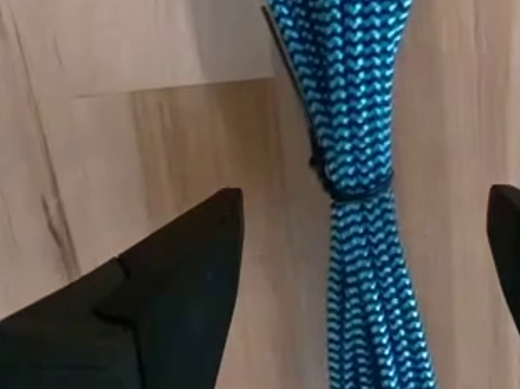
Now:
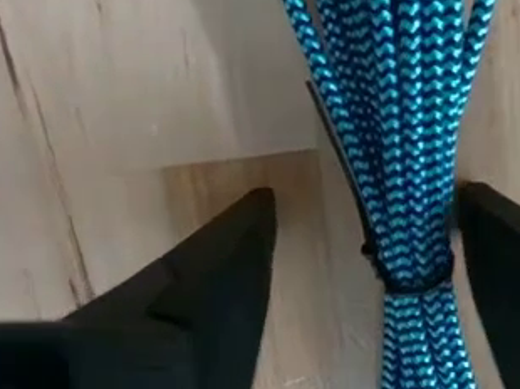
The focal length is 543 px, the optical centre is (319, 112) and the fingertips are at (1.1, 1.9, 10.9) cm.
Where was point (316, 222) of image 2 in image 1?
[271, 141]
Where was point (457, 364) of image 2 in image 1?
[395, 270]
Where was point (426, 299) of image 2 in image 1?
[367, 206]
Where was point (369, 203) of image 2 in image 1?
[316, 119]
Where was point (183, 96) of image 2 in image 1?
[152, 26]
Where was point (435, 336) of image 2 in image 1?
[374, 241]
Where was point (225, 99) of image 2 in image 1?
[190, 30]
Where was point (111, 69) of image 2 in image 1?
[86, 1]
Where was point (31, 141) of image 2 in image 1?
[9, 64]
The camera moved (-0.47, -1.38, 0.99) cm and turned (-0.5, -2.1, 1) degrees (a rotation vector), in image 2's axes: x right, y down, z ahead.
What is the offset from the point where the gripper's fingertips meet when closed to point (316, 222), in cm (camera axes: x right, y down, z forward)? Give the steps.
Match in image 1: (271, 141)
Lens distortion: small
Corrected for the turn = (271, 141) rotated by (0.5, 2.1, -1) degrees = (291, 137)
Parallax in y = 137 - 222 = -85 px
Pixels from centre = 137 - 112 = 25 px
Depth = (focal length · move down - pixels from centre · move ahead) / parallax = (543 · (-1.38) - 25 · 0.99) / (-85) = (-749.34 - 24.75) / (-85) = -774.09 / (-85) = 9.1 cm
Right of the camera = (x - centre x) · depth / focal length = (316 - 319) · 9.1 / 543 = -0.1 cm
Down from the camera = (y - centre y) · depth / focal length = (222 - 112) · 9.1 / 543 = 1.8 cm
Offset = (right, down, depth) - fingertips = (-0.1, 1.8, 9.1) - (1.1, 1.9, 10.9) = (-1.2, -0.1, -1.8) cm
Between the fingers? yes
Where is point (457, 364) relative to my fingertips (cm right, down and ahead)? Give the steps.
Match in image 1: (395, 270)
Lens distortion: small
Corrected for the turn = (395, 270) rotated by (0.5, 2.1, -1) degrees = (418, 264)
Parallax in y = 264 - 364 = -100 px
Pixels from centre = 264 - 112 = 152 px
Depth = (focal length · move down - pixels from centre · move ahead) / parallax = (543 · (-1.38) - 152 · 0.99) / (-100) = (-749.34 - 150.48) / (-100) = -899.82 / (-100) = 9.0 cm
Right of the camera = (x - centre x) · depth / focal length = (457 - 319) · 9.0 / 543 = 2.3 cm
Down from the camera = (y - centre y) · depth / focal length = (364 - 112) · 9.0 / 543 = 4.2 cm
Offset = (right, down, depth) - fingertips = (2.3, 4.2, 9.0) - (1.1, 1.9, 10.9) = (1.2, 2.3, -1.9) cm
Between the fingers? maybe
